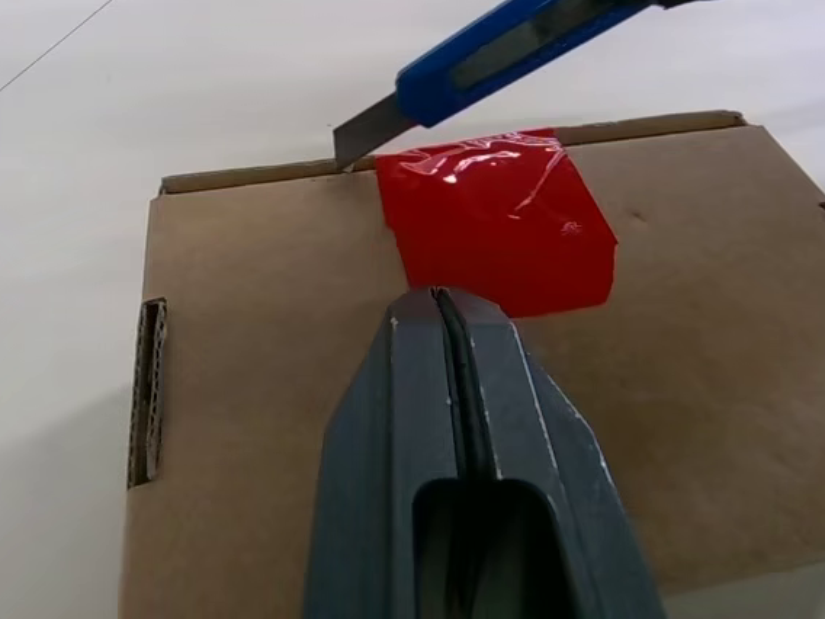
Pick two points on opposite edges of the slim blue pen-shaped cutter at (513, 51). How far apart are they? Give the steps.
Actual size ~ 1.4 cm
Edge pixels: (489, 13), (528, 73)
Size in the image = sqrt((528 - 489)**2 + (73 - 13)**2) = 72 px
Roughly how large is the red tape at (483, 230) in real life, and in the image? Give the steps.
Actual size ~ 4.2 cm
Edge pixels: (398, 245), (598, 211)
Size in the image = sqrt((598 - 398)**2 + (245 - 211)**2) = 203 px
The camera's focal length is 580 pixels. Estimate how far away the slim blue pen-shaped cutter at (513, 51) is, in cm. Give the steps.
Depth = focal length * actual size / size in the image = 580 * 1.4 / 72 = 11.3 cm
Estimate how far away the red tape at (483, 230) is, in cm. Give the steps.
Depth = focal length * actual size / size in the image = 580 * 4.2 / 203 = 12.0 cm
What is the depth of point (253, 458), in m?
0.09
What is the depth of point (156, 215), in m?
0.13
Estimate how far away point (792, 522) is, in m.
0.09
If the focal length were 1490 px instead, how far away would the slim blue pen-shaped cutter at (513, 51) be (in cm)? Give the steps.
Depth = focal length * actual size / size in the image = 1490 * 1.4 / 72 = 29.0 cm
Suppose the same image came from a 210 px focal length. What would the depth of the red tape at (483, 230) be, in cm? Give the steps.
Depth = focal length * actual size / size in the image = 210 * 4.2 / 203 = 4.3 cm
